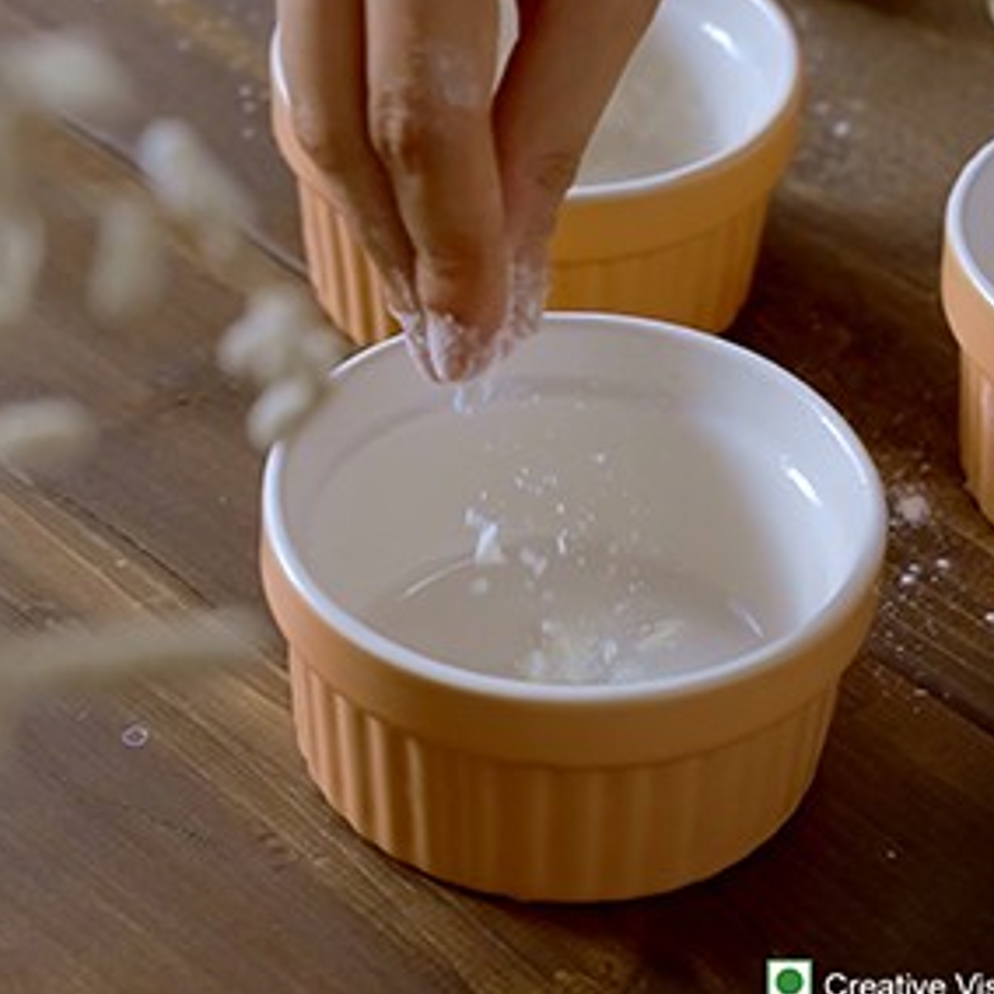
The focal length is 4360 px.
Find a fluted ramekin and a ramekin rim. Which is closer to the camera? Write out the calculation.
Fluted ramekin: pixel (551, 484), depth ≈ 68.3 cm
Ramekin rim: pixel (614, 691), depth ≈ 60.4 cm
Compare the depths: 60.4 < 68.3
Closer: ramekin rim
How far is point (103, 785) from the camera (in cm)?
64.4
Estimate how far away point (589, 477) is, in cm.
68.3
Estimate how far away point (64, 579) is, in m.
0.68
